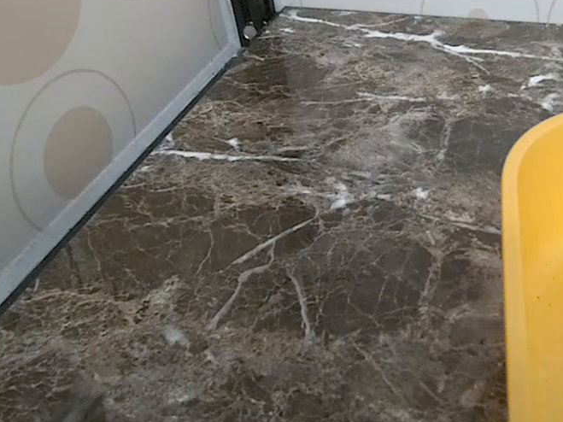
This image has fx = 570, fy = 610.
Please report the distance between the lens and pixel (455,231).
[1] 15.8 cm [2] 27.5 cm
2
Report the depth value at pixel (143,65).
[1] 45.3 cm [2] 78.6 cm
1
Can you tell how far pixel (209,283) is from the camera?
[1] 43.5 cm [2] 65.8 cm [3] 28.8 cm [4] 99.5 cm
3
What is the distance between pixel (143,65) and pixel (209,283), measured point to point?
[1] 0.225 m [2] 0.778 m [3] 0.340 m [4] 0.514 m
1
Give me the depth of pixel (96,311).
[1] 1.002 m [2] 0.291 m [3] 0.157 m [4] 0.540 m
2
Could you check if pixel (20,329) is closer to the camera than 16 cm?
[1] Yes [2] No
2
